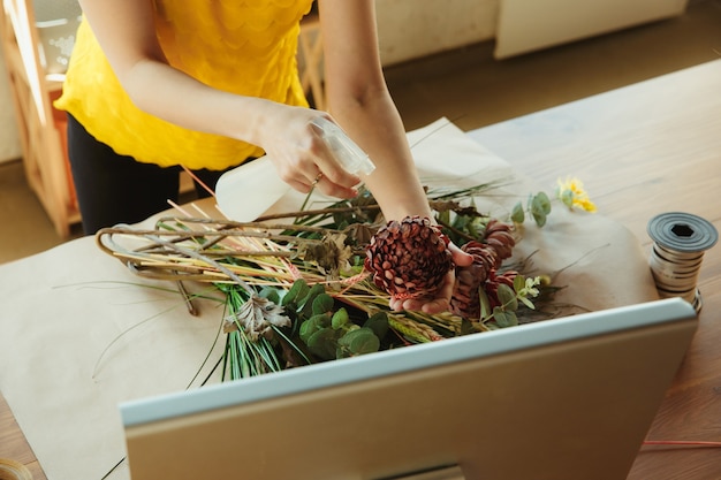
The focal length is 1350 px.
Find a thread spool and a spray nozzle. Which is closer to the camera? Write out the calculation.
Thread spool: at (680, 253), depth ≈ 170.2 cm
Spray nozzle: at (343, 147), depth ≈ 148.7 cm
Depths: 148.7 < 170.2
Closer to the camera: spray nozzle
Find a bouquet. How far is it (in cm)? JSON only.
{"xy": [346, 274], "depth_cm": 170.4}
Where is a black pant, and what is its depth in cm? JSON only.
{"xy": [121, 182], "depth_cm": 203.4}
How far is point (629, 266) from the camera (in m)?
1.780
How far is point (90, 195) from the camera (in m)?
2.042
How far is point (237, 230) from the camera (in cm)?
177.7
